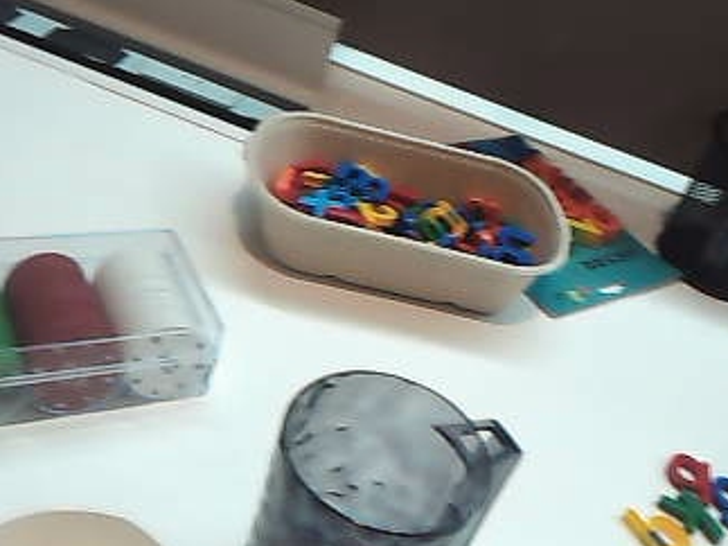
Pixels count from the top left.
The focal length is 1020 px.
Of the point at 91,301 and the point at 643,163, which sits deeper in the scene?
The point at 643,163.

How far is the point at 643,251 from where the picture was taken?
0.696 meters.

Give the range difference of the point at 688,292 relative to the point at 48,219.
0.117 meters.

distance the point at 91,301 and the point at 672,12
0.447 meters.

Is the point at 672,12 located more distant from the camera compared to the point at 260,474? Return a boolean.
True

Can you estimate how far the point at 643,251 is from the point at 688,292?
0.043 meters.

